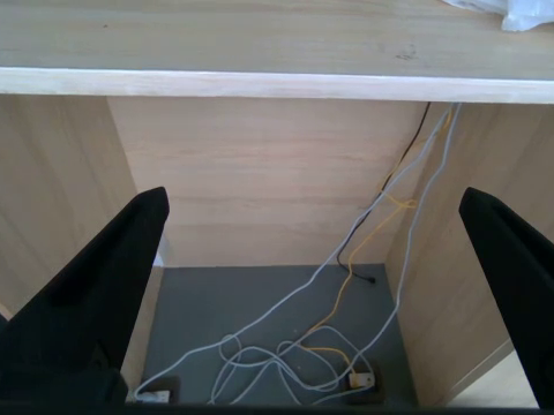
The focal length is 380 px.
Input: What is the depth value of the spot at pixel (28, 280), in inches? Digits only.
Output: 23.0
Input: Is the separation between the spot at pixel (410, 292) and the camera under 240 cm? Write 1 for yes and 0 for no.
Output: 1
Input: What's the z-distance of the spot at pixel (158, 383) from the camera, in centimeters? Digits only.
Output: 100.7
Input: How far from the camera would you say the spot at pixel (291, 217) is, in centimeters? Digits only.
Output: 107.4
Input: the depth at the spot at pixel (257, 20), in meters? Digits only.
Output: 0.304
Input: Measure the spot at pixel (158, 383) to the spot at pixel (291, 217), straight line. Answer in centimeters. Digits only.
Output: 56.7
